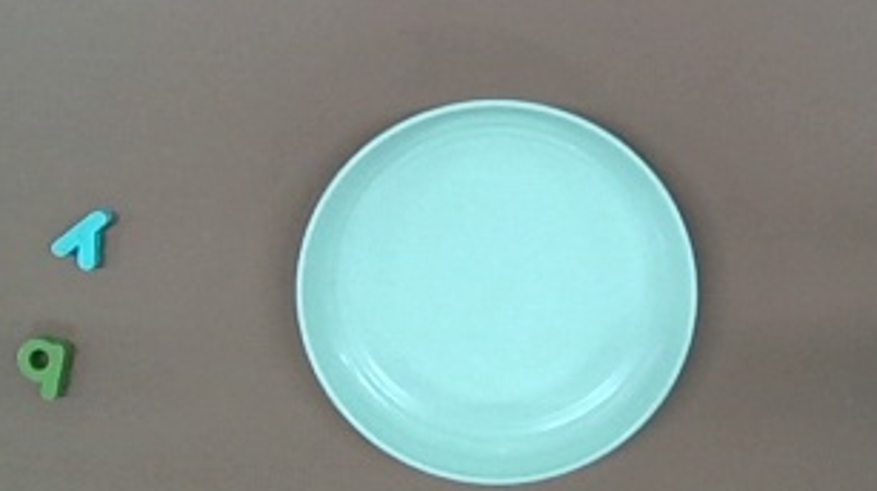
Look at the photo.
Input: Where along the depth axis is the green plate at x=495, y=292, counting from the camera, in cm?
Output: 56.6 centimetres
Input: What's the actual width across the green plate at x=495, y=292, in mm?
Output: 199 millimetres
